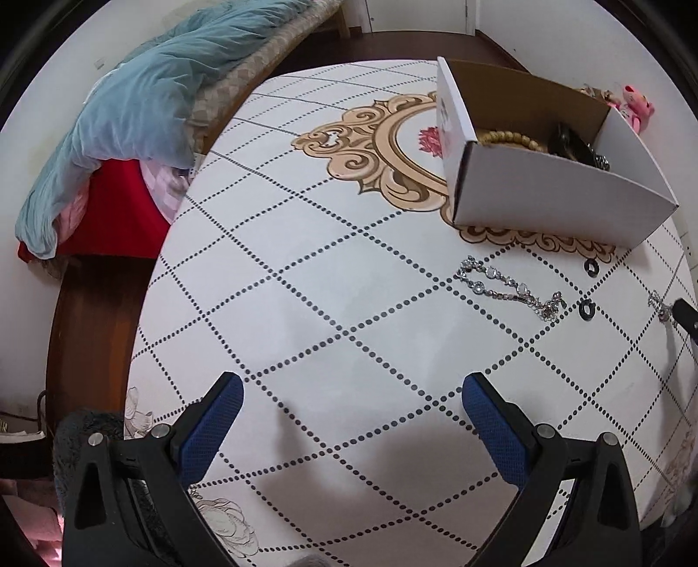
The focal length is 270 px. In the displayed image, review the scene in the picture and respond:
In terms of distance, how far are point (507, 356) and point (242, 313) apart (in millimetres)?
165

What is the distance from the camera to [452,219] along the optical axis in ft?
0.520

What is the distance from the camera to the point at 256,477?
0.128 meters

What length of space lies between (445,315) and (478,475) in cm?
9.5

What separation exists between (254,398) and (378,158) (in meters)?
0.195

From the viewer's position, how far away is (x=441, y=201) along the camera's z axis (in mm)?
170

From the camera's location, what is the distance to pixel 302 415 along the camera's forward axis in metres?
0.138

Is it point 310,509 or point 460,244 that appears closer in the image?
point 310,509

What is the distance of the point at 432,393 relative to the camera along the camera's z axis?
13.1cm

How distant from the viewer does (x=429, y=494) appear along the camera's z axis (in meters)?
0.111

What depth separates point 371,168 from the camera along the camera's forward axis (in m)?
0.191

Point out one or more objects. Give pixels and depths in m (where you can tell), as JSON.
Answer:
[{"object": "box", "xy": [562, 204], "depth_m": 0.115}, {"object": "dark band", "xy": [572, 145]}, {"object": "silver bracelet", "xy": [508, 287]}, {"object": "bead bracelet", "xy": [513, 141]}, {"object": "tabletop", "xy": [331, 279], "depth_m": 0.164}]

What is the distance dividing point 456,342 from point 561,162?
0.371 feet

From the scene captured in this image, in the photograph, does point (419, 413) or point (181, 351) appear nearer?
point (419, 413)

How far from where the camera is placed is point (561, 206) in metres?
0.117

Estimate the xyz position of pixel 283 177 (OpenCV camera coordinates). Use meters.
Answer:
(-0.056, -0.099, 0.204)

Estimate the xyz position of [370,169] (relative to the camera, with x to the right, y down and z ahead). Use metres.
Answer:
(0.015, -0.097, 0.190)

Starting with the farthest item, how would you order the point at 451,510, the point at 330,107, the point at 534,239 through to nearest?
the point at 330,107, the point at 534,239, the point at 451,510
